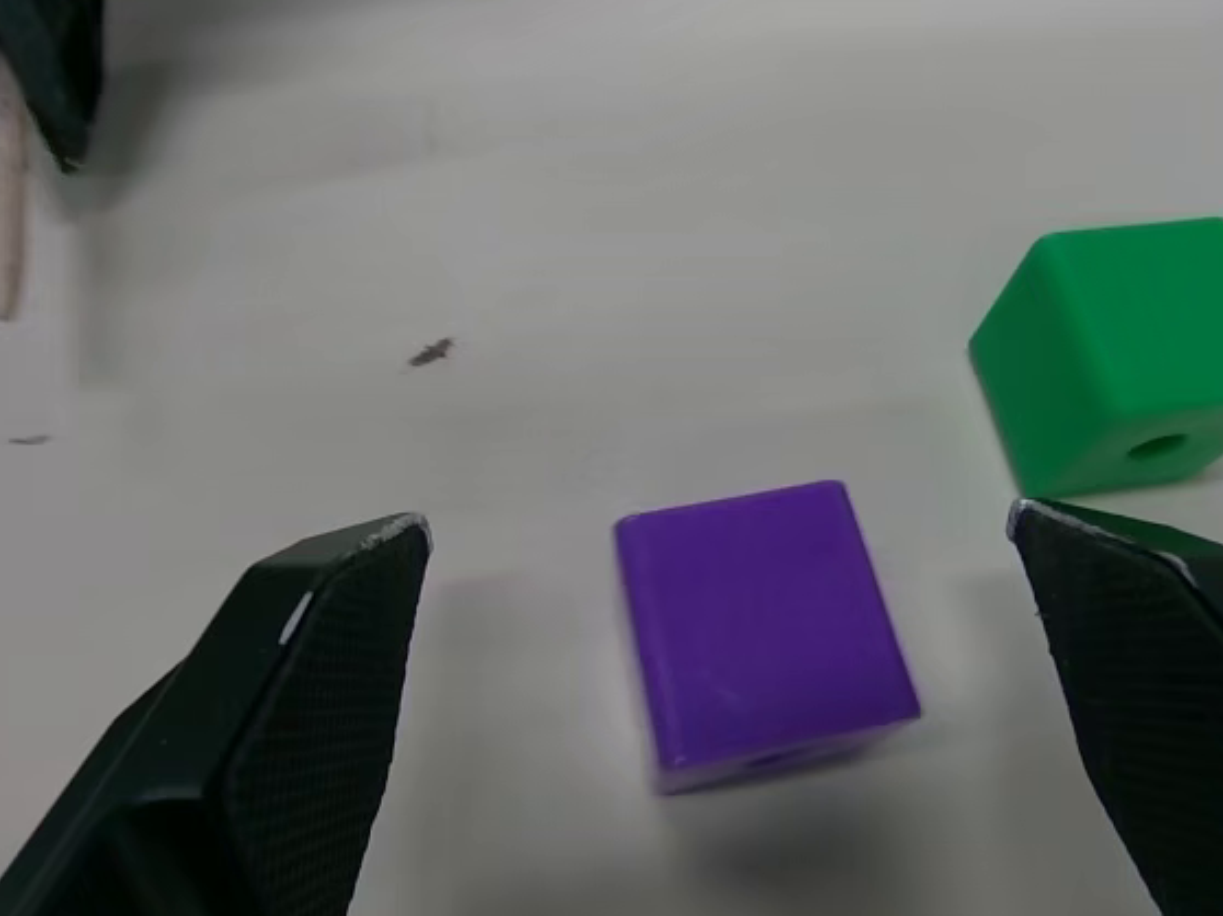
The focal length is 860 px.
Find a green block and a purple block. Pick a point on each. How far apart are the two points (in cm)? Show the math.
Green block: at (1134, 382), depth ≈ 11.5 cm
Purple block: at (766, 632), depth ≈ 9.9 cm
Offset across the image ≈ 6.0 cm
Depth offset = 11.5 − 9.9 = 1.6 cm
Straight-line distance = √(offset across the image² + depth offset²) = √(6.0² + 1.6²) = 6.2 cm
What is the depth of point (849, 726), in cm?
9.5
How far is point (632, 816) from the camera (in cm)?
11.3
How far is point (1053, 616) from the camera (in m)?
0.09
